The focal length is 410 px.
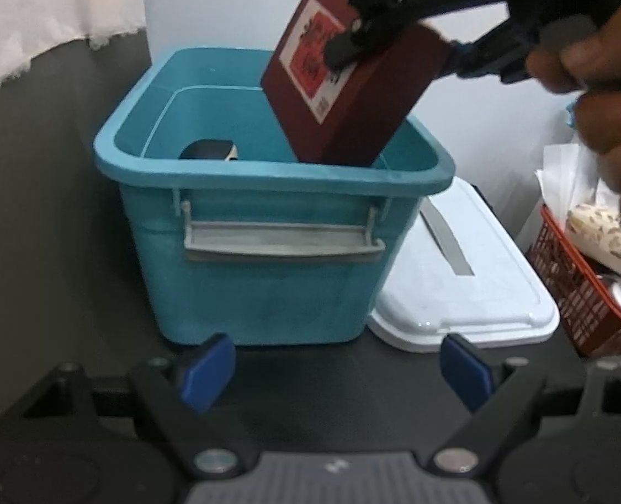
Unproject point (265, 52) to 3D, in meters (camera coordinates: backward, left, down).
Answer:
(-0.382, 0.048, -0.205)

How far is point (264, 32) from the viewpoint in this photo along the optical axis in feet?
1.389

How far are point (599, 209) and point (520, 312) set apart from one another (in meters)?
0.191

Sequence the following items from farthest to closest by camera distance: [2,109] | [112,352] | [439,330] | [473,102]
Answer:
1. [473,102]
2. [439,330]
3. [112,352]
4. [2,109]

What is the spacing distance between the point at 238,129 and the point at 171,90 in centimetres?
9.3

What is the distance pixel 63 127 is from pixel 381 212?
7.42 inches

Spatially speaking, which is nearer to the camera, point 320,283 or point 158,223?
point 158,223

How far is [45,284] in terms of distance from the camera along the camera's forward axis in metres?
0.174

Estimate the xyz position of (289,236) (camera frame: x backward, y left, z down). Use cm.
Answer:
(-19.9, 1.0, -0.8)

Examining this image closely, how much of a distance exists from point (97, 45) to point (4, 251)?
0.547 feet

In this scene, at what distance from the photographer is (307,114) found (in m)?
0.225

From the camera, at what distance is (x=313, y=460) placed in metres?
0.061

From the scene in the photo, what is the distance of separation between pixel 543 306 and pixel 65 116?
0.414m

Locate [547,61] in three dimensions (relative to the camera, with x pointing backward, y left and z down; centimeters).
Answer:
(-12.2, -8.8, -7.2)

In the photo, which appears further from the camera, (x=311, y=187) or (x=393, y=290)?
(x=393, y=290)

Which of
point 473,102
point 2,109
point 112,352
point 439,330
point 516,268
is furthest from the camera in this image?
point 473,102

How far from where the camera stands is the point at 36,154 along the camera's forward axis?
0.170m

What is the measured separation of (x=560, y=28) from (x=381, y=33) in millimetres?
80

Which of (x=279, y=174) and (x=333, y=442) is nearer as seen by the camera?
(x=279, y=174)

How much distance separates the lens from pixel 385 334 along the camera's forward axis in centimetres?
30.7

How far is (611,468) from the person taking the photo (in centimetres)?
4.6

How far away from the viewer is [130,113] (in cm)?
21.8

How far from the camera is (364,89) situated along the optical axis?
0.618ft
